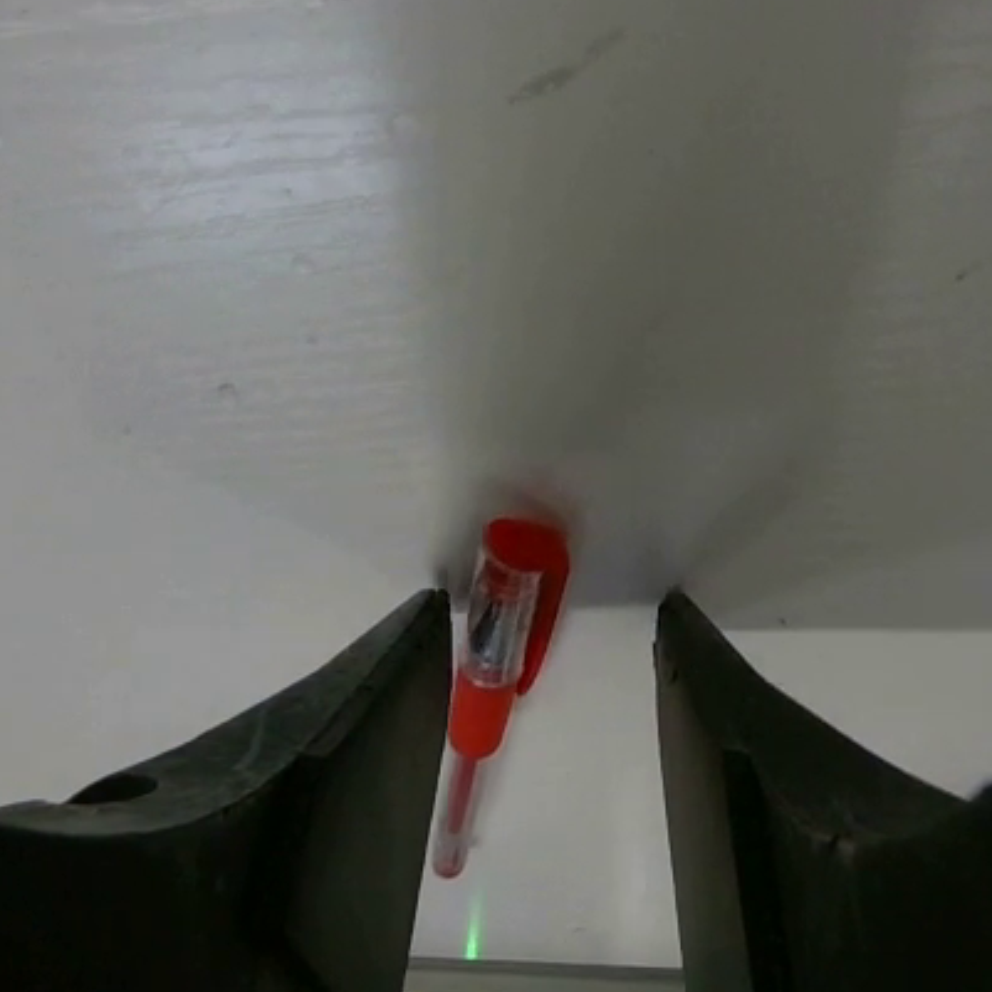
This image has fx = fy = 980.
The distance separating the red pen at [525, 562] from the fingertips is 1.9 centimeters.
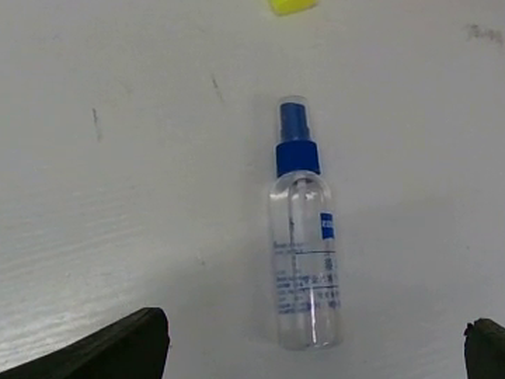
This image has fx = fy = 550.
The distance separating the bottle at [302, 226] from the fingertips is 13.3 centimeters.
